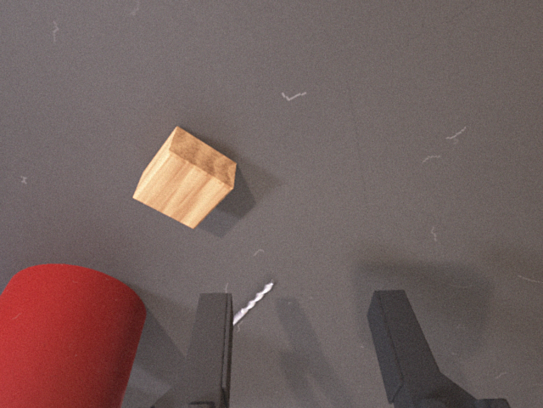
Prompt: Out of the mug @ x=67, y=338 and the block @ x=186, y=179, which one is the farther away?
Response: It's the mug.

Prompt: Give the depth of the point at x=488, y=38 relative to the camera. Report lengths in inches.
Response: Looks like 4.7 in.

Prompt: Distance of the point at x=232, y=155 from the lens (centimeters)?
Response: The depth is 14.9 cm.

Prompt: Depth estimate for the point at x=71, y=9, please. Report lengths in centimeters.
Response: It's roughly 11.5 cm from the lens.

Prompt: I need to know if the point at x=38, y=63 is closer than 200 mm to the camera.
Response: Yes

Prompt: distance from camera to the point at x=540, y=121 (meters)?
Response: It's 0.139 m away.

